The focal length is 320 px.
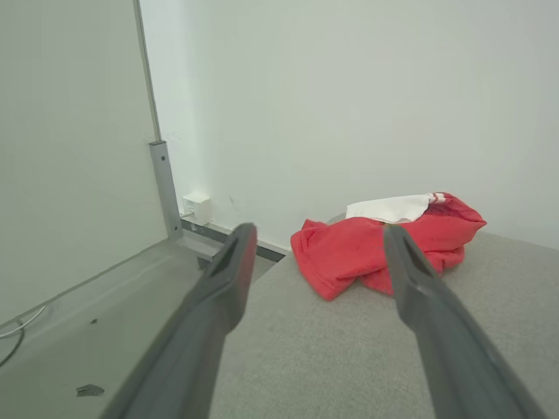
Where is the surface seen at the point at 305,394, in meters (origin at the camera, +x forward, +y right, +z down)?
(0.248, 0.021, 0.153)

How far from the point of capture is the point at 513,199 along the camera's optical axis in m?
0.573

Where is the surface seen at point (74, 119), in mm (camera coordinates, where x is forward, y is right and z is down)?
(729, -453, -200)

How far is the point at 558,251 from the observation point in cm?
39.2

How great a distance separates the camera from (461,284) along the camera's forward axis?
33.6 cm

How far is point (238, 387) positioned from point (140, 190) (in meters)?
0.752

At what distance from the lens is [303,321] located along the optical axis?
320 mm

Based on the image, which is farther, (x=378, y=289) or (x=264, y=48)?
(x=264, y=48)

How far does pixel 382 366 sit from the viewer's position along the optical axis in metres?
0.258

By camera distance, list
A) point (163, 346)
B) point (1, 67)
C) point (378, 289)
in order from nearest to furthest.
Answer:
point (163, 346), point (378, 289), point (1, 67)

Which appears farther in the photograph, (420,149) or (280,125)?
(280,125)

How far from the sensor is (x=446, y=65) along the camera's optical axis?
578 millimetres

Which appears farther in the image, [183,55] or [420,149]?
[183,55]

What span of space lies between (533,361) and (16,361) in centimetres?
96.4

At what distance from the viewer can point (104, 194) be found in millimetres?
818

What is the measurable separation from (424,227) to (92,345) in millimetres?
783

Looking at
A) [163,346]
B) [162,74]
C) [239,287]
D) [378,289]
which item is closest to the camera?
[163,346]

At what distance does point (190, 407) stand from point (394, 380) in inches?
9.50

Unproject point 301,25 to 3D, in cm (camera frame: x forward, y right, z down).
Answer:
(71.7, 4.9, -41.7)

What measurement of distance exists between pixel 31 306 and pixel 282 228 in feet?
2.053

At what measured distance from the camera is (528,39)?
495 millimetres

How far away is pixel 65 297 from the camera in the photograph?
84.7cm

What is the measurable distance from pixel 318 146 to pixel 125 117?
491 millimetres
